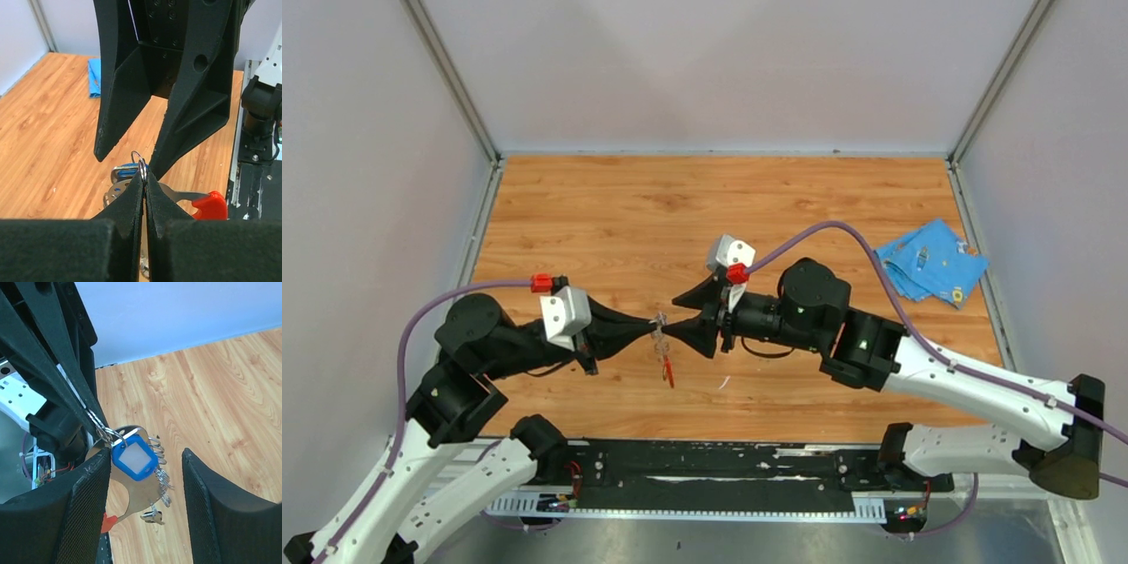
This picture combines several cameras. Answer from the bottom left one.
I need to move sideways to line up with the hanging blue key at (134, 460), and the move is 0.6 centimeters left.
The estimated depth of the hanging blue key at (134, 460) from the camera is 14.4 centimeters.
